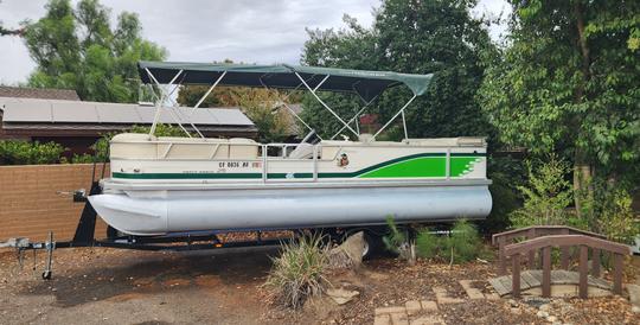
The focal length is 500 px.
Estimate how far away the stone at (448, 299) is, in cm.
532.4
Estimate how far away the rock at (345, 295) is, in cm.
548.8
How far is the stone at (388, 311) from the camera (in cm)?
510.9
